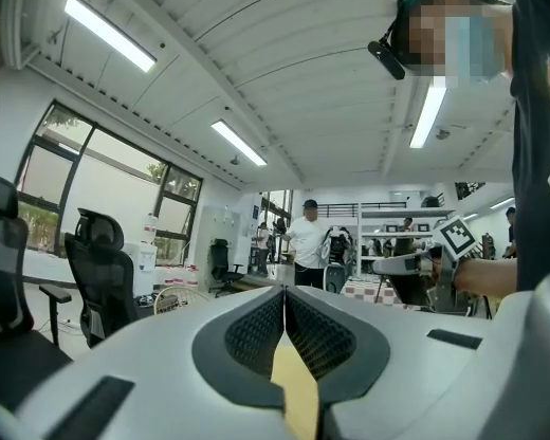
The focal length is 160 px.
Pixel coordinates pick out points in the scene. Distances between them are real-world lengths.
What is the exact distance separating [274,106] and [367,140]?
173.7cm

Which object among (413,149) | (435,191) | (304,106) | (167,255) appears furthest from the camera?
(435,191)

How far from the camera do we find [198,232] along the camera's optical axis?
3.702 metres

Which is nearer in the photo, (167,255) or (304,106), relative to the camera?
(304,106)

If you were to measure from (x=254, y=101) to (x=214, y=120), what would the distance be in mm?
849

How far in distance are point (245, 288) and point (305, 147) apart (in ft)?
11.329

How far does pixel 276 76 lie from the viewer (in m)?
1.494

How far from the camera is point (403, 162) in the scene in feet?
9.167

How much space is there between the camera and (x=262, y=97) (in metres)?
1.839

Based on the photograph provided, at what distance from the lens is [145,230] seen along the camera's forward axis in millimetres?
2336

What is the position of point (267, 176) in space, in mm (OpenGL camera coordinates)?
(-231, 1235, -4387)

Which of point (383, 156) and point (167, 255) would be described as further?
point (167, 255)

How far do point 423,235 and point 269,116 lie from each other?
3540 mm

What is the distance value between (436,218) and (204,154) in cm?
544.5

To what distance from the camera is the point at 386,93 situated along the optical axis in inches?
55.22

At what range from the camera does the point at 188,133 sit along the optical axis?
271.5cm

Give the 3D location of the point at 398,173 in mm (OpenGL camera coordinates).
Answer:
(2974, 1103, -3146)

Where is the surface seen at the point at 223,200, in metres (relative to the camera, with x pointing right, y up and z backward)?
(-1.543, 0.580, -4.683)

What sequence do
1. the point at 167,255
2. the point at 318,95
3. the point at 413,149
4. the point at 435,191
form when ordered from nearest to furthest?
the point at 318,95, the point at 413,149, the point at 167,255, the point at 435,191

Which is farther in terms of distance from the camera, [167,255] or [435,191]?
[435,191]

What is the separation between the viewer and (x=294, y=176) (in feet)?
12.405

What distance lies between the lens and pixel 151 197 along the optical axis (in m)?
2.968

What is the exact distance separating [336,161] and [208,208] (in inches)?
125.23
